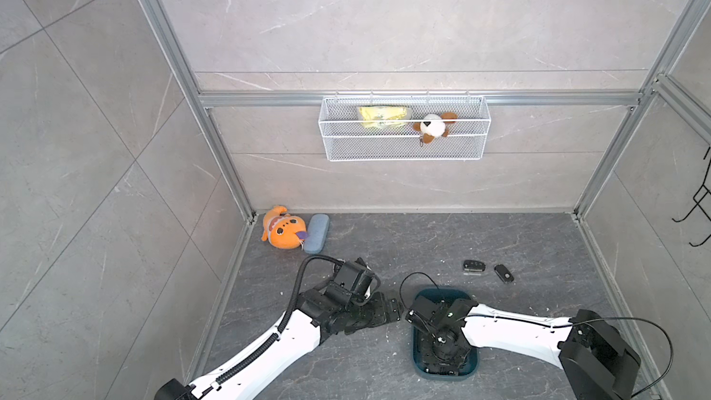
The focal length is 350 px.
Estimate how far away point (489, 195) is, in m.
1.218
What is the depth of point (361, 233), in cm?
117.4
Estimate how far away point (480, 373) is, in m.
0.876
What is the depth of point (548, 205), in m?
1.253
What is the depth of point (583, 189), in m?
1.207
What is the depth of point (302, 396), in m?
0.842
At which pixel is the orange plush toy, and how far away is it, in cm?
(282, 229), 107.1 cm
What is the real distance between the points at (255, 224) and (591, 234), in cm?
118.7
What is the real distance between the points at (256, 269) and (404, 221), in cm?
50.7
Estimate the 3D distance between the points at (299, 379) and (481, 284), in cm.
56.8
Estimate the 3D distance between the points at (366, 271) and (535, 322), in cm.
29.7
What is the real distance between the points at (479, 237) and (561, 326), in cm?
66.8
